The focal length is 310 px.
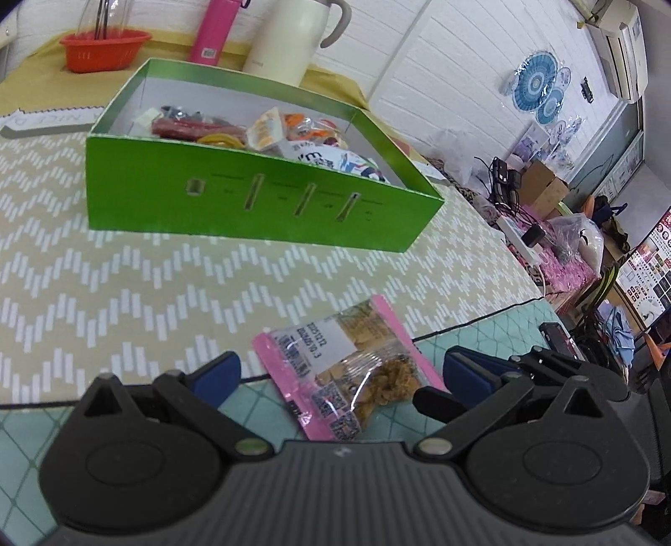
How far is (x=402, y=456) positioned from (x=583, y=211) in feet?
9.906

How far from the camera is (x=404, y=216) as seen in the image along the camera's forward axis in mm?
259

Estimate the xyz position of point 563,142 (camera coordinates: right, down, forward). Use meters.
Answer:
(1.310, -0.769, 1.333)

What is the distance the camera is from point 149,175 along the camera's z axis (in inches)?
5.96

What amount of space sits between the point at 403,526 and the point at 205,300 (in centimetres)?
16.2

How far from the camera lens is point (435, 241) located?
13.97 inches

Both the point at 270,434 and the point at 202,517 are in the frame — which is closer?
the point at 202,517

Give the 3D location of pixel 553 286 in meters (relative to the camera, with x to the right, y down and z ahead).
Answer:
(0.669, 0.039, 0.792)

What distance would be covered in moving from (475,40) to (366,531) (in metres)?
1.106

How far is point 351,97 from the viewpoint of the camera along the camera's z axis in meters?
0.715

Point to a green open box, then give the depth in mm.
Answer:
(251, 198), 193 mm

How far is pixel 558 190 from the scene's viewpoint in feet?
4.189

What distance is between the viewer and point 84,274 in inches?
5.49

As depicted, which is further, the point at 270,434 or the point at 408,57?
the point at 408,57

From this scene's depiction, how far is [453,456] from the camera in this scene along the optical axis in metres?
0.055

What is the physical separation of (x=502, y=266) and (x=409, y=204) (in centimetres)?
25.4

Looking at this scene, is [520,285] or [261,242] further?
[520,285]

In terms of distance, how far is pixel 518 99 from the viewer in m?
0.968
